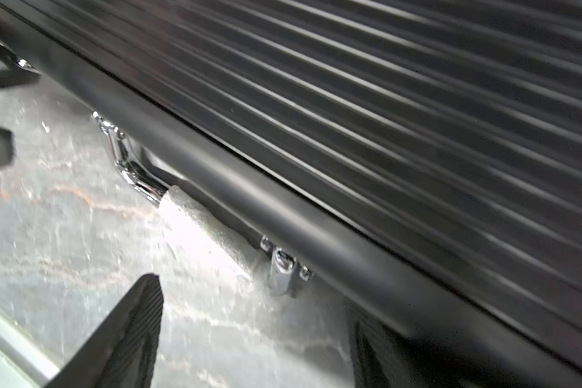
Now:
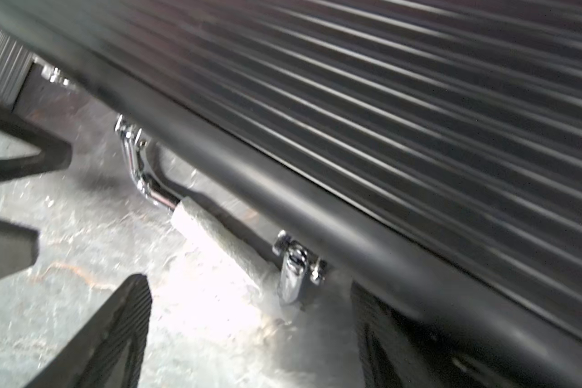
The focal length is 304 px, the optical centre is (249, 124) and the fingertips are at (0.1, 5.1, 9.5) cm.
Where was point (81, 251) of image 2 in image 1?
[80, 175]
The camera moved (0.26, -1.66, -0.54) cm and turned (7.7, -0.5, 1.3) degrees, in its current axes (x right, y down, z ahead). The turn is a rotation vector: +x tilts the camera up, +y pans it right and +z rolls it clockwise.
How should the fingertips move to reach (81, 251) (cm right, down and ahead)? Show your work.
In image 1: (80, 175)
Lens distortion: small, but non-square pixels can throw off triangulation
Depth by eye ~ 18.2 cm
Right of the camera ~ -10.1 cm
Down from the camera ~ 7.1 cm
From the fingertips = (right, down, depth) - fingertips = (-10.1, 7.1, 18.2) - (0.1, 5.1, 9.5) = (-10.2, 2.0, 8.7) cm
Between the fingers? no
